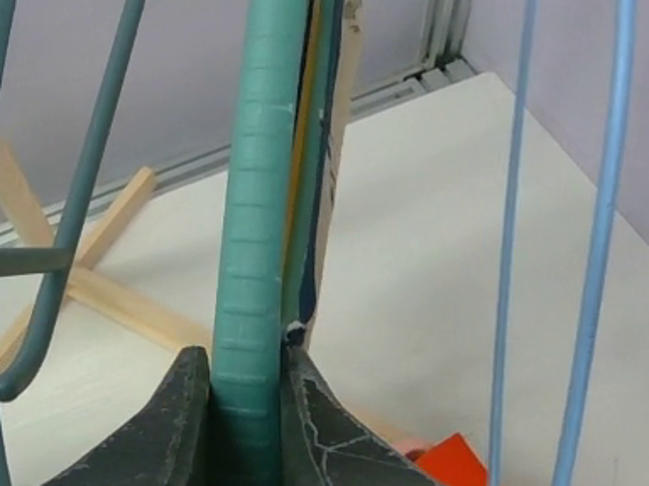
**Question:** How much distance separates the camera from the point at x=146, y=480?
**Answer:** ~7.8 cm

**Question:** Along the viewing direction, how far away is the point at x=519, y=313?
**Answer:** ~63.1 cm

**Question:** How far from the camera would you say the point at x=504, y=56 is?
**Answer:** ~76.5 cm

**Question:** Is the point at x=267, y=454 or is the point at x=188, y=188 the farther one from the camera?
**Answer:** the point at x=188, y=188

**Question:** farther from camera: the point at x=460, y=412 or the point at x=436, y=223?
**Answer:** the point at x=436, y=223

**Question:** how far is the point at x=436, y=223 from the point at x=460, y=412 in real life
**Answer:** ~18.0 cm

